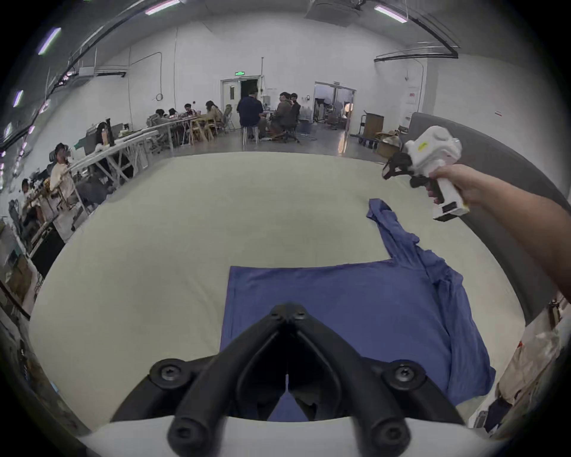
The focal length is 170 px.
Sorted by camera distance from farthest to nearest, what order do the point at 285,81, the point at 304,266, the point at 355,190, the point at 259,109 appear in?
the point at 285,81, the point at 259,109, the point at 355,190, the point at 304,266

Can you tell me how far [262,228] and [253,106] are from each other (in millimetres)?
3409

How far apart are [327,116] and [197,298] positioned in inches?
295.61

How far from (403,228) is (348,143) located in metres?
5.219

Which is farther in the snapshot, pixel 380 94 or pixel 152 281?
pixel 380 94

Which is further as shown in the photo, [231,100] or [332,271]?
[231,100]

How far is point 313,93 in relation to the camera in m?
5.075

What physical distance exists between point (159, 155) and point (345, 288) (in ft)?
15.562

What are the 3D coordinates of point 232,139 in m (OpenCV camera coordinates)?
(-1.472, -2.460, 4.090)

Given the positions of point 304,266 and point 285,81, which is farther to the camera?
point 285,81

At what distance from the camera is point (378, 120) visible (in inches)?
160.43

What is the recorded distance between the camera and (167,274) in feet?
1.028

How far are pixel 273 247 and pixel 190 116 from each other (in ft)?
16.646

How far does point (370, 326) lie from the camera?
254 millimetres

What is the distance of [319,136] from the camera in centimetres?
508.1

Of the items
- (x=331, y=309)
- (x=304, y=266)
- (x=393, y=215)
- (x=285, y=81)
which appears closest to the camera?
(x=331, y=309)

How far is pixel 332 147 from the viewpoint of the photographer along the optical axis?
3.916 meters

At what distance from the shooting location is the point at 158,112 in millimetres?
2842

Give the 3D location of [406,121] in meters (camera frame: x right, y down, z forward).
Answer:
(5.283, -4.707, 5.155)

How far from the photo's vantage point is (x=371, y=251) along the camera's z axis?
0.406 m

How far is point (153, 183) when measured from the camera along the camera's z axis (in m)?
0.689

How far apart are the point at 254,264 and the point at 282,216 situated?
0.194 metres

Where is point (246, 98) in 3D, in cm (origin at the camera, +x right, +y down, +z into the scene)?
(-79.7, -266.8, 272.5)
